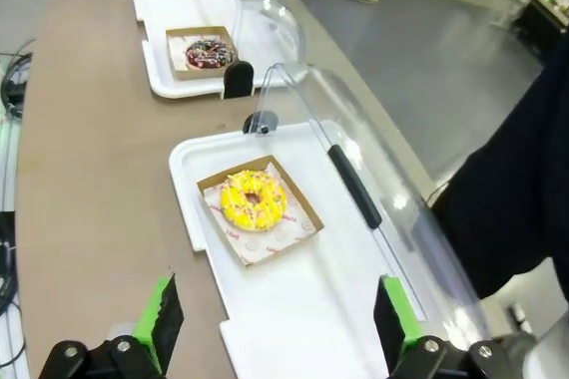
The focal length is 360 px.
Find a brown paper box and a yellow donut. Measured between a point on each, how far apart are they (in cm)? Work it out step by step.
Brown paper box: at (260, 165), depth ≈ 54.5 cm
Yellow donut: at (253, 196), depth ≈ 51.9 cm
Difference in the image plane ≈ 4.8 cm
Depth difference = 54.5 - 51.9 = 2.6 cm
Total distance = √(difference in the image plane² + depth difference²) = √(4.8² + 2.6²) = 5.5 cm
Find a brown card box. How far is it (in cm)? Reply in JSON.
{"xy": [184, 75], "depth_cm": 63.0}
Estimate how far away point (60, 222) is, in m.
0.458
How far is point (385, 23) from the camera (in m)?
2.871
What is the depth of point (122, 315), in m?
0.410
